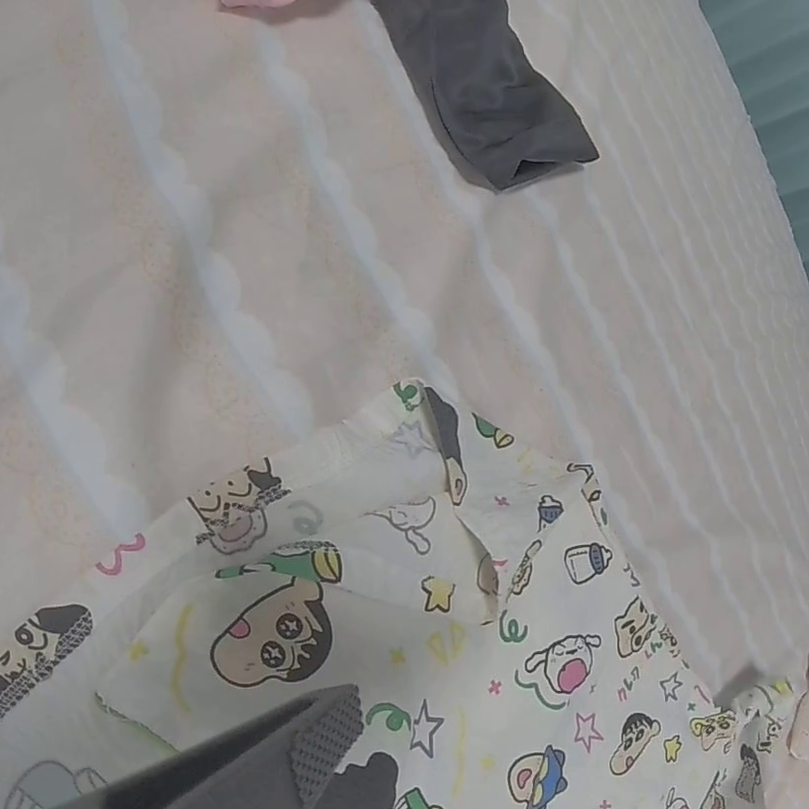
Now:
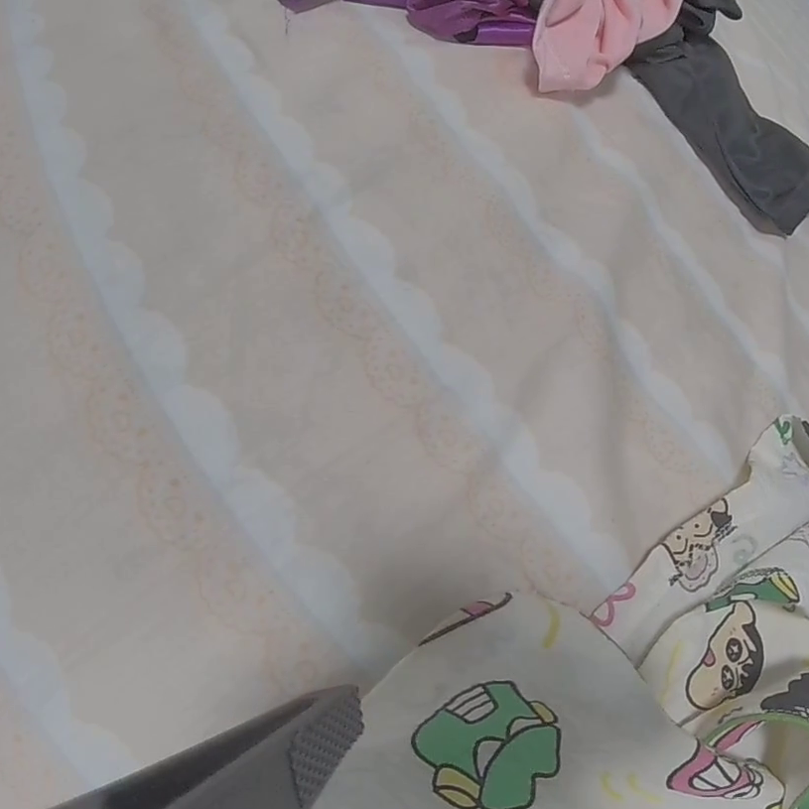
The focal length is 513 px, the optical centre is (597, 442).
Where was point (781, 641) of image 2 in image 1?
[355, 624]
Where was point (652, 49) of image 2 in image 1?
out of view
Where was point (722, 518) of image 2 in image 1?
[265, 479]
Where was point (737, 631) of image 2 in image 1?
[295, 606]
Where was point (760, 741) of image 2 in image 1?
hidden
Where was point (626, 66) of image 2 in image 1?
out of view
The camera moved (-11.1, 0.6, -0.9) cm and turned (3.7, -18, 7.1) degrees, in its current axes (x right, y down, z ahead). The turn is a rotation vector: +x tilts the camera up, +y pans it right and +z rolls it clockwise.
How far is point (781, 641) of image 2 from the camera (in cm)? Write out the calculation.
In image 1: (355, 624)
Lens distortion: too large to triangulate
Estimated depth ≈ 21.7 cm
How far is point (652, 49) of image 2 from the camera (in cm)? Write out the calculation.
In image 1: out of view, so can't triangulate
Estimated depth ≈ 28.4 cm
